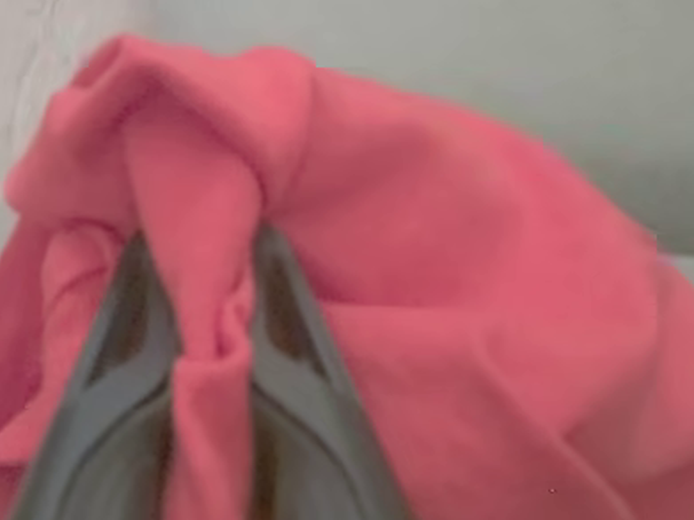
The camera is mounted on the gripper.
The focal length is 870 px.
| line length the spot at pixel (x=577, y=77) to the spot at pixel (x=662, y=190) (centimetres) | 9.6 |
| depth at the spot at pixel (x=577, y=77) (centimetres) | 63.4 |
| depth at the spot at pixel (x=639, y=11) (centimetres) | 73.9 |
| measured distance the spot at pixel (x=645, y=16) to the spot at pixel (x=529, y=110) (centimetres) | 20.1 |
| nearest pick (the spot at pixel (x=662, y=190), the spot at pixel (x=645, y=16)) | spot at pixel (x=662, y=190) |
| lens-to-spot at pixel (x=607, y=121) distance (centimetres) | 61.6 |
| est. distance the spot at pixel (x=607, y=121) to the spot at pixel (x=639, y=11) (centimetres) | 17.6 |
